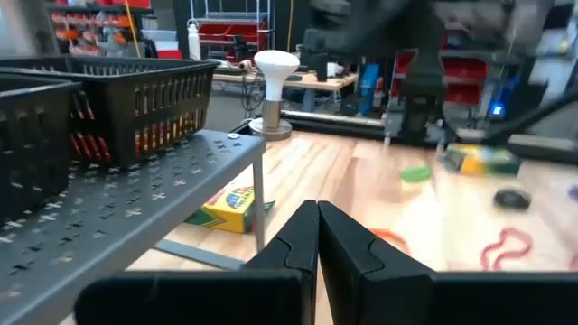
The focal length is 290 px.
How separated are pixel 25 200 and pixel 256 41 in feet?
14.096

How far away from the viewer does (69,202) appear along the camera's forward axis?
0.135 meters

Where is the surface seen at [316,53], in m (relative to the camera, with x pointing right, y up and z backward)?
(0.192, 0.849, -2.223)

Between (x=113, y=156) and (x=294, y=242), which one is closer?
(x=294, y=242)

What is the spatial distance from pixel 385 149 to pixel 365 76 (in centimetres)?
305.5

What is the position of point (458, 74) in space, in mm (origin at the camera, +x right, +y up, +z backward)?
(2038, 1107, -3541)

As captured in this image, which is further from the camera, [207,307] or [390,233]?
[390,233]

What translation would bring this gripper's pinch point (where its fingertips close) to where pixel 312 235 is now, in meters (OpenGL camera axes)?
(-0.005, 0.001, 0.033)

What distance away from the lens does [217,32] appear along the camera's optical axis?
13.452 feet

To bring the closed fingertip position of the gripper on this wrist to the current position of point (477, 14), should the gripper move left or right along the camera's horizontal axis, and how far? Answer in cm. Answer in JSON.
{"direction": "right", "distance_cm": 12.4}

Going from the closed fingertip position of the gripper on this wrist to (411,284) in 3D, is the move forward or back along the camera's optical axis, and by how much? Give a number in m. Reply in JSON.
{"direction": "back", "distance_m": 0.070}

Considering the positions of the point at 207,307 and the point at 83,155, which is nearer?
the point at 207,307

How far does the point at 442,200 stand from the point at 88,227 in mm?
427

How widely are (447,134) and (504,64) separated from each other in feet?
12.006

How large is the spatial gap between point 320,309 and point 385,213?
0.595 ft

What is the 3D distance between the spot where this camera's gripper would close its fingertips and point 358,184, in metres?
0.364

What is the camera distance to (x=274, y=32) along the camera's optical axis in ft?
14.291

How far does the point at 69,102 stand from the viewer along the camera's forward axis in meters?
0.124

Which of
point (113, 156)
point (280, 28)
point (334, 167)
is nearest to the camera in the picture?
point (113, 156)

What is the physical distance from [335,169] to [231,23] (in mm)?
4160

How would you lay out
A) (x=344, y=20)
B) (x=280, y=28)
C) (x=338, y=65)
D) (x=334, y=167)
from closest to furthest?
(x=344, y=20), (x=334, y=167), (x=338, y=65), (x=280, y=28)

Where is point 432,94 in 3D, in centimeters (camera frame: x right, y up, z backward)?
(28.1, 14.2, -58.1)

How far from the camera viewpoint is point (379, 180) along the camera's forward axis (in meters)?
0.477

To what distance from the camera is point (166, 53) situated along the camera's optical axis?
2.457 metres

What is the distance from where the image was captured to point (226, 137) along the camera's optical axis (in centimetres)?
23.0

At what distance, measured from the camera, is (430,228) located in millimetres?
356

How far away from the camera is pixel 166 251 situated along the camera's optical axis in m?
0.305
